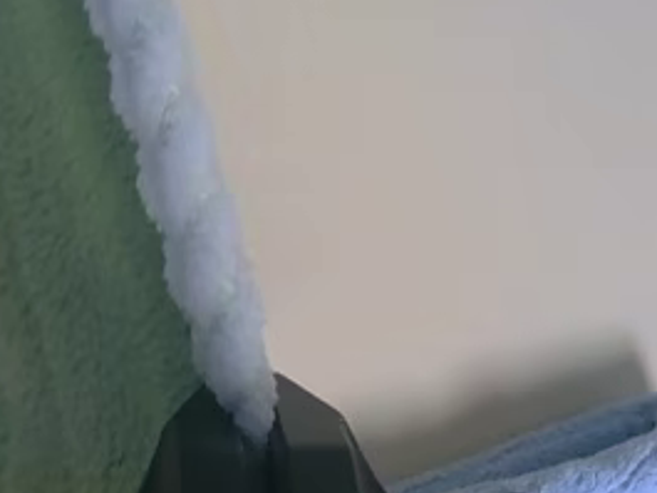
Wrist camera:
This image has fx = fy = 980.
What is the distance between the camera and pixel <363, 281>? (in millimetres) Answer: 235 millimetres.
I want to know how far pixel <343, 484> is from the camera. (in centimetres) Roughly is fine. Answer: 10 centimetres.
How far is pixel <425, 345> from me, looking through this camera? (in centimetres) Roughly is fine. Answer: 24 centimetres.
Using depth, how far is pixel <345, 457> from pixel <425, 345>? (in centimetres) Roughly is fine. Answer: 14 centimetres.
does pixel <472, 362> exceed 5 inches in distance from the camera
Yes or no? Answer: Yes.
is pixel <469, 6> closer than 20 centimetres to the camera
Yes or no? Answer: No.
